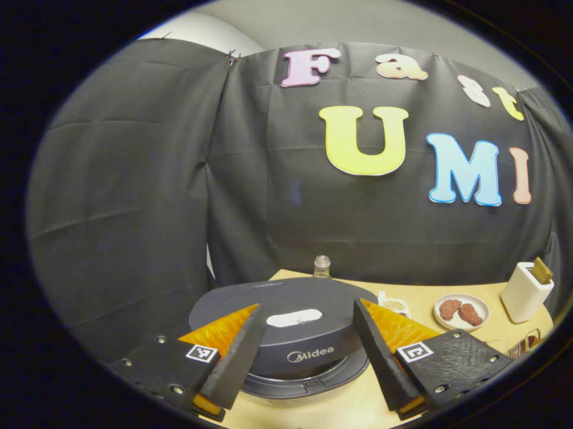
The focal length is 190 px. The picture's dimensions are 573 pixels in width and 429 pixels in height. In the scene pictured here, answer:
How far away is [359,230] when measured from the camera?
2.171 feet

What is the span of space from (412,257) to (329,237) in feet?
1.119

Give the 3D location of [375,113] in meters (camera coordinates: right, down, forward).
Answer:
(0.336, -0.456, 0.588)

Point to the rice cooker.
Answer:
(292,333)

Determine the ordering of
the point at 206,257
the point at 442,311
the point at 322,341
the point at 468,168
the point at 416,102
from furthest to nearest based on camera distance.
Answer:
the point at 206,257 > the point at 416,102 > the point at 468,168 > the point at 442,311 > the point at 322,341

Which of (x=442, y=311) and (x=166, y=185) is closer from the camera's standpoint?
(x=442, y=311)

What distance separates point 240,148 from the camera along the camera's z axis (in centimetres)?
85.4

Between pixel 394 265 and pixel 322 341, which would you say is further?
pixel 394 265

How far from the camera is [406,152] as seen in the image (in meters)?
0.561

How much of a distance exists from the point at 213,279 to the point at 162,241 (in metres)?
0.437

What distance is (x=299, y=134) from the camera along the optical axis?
28.93 inches

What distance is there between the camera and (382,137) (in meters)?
0.599

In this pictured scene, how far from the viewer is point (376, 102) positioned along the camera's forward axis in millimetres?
586

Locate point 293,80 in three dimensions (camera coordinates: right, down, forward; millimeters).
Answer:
(10, -757, 727)

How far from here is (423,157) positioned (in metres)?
0.534

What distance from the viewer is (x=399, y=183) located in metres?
0.584

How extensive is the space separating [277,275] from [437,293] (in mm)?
668

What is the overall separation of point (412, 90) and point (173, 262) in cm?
136.0
